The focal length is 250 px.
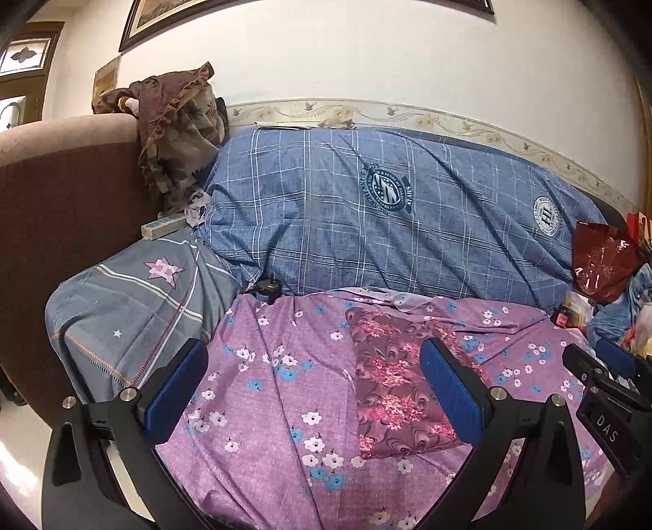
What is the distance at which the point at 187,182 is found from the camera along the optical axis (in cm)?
67.6

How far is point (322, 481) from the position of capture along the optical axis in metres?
0.225

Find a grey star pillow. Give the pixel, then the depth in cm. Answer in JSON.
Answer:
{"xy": [130, 309], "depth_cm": 35.9}

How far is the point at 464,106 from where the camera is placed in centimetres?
65.8

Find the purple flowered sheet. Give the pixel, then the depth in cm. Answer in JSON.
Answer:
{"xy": [281, 387], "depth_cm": 35.9}

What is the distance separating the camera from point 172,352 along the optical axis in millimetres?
366

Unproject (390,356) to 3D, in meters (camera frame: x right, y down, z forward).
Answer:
(0.124, 0.145, 0.372)

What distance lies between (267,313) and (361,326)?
212 mm

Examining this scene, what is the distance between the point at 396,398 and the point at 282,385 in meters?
0.176

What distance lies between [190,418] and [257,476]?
0.124 metres

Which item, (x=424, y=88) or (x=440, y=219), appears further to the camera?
(x=424, y=88)

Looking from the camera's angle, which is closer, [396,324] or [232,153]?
[396,324]

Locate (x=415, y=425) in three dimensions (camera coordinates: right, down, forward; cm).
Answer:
(13.3, 20.7, 25.9)

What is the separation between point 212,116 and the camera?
65.6 cm

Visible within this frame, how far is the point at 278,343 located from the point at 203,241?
14.33 inches

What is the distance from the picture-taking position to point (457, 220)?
0.552 metres

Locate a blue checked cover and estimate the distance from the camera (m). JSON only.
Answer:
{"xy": [387, 220], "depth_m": 0.580}

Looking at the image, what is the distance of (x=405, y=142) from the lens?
0.589 metres

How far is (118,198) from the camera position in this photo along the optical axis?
476 millimetres

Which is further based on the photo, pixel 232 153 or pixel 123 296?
pixel 232 153
